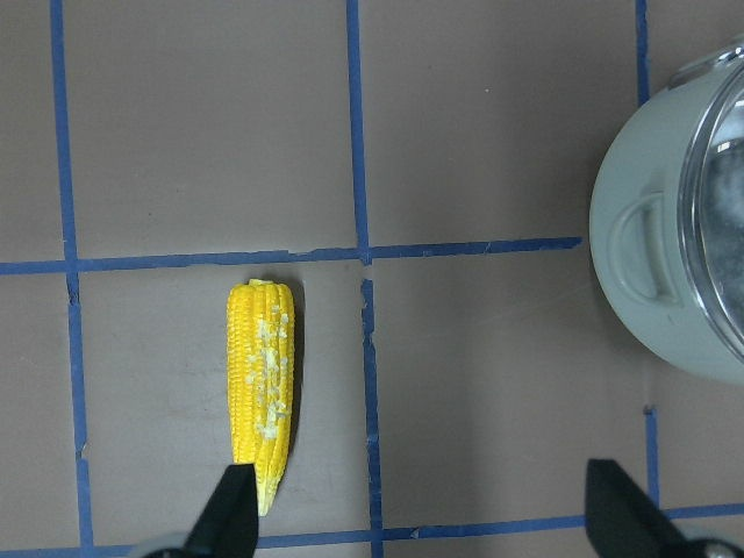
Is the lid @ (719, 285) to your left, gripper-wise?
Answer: Nope.
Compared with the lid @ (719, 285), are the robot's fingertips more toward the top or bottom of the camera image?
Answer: Bottom.
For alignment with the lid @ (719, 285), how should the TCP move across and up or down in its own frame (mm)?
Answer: 199 millimeters right, 35 millimeters up.
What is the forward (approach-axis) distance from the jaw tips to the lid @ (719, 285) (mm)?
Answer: Roughly 179 millimeters.
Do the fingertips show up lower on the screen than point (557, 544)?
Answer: Nope.
